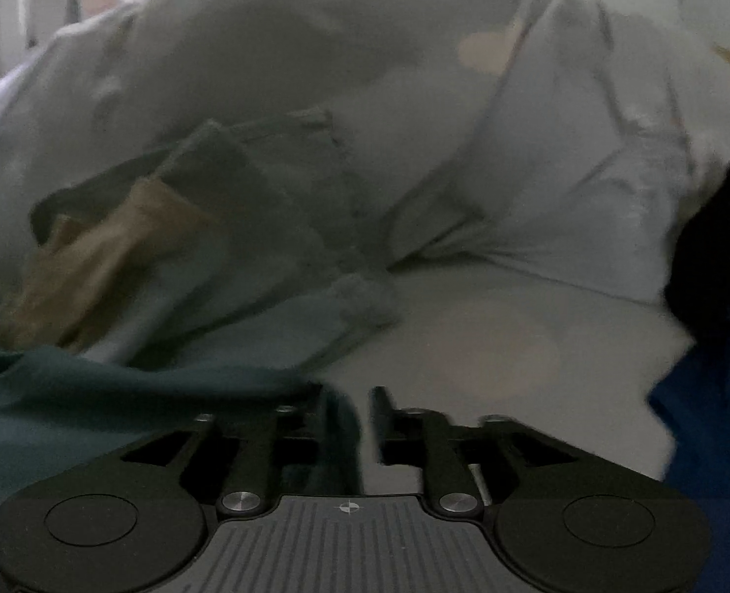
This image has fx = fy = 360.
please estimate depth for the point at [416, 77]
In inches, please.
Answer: It's 10.5 inches away.
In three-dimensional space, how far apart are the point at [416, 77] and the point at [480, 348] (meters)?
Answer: About 0.221 meters, straight-line.
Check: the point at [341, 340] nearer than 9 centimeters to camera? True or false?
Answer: False
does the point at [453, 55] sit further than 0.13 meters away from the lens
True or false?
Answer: True
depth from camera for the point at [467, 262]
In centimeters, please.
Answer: Roughly 28.9 centimeters.
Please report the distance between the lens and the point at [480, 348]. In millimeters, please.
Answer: Estimated at 220 millimeters.
